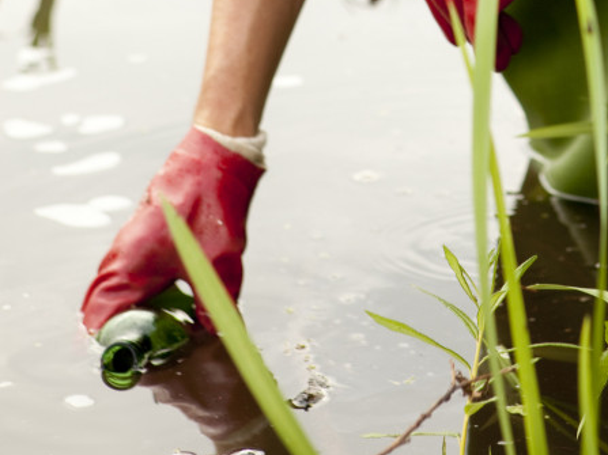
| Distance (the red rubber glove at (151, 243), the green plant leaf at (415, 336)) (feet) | 1.2 |
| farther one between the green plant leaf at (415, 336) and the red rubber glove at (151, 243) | red rubber glove |
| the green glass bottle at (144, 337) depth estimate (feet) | 4.3 |
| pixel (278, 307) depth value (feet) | 4.5 |
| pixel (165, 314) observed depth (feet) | 4.4 |
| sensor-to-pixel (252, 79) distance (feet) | 4.5 |
